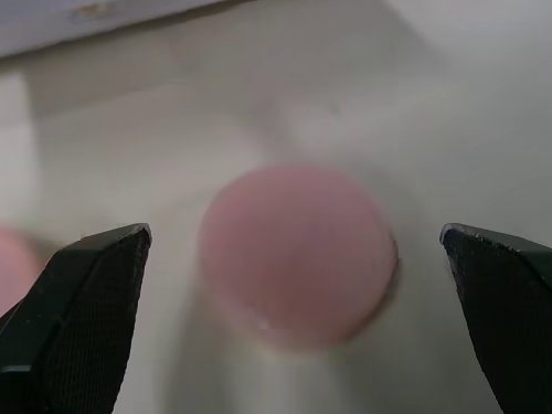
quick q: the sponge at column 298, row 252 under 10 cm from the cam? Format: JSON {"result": false}
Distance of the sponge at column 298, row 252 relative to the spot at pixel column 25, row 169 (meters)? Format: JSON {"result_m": 0.104}
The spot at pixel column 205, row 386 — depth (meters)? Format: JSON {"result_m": 0.109}
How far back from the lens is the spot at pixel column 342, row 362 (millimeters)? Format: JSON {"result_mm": 112}
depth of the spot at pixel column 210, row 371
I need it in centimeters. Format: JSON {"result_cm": 11.1}
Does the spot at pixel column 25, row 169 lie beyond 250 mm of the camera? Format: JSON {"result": false}
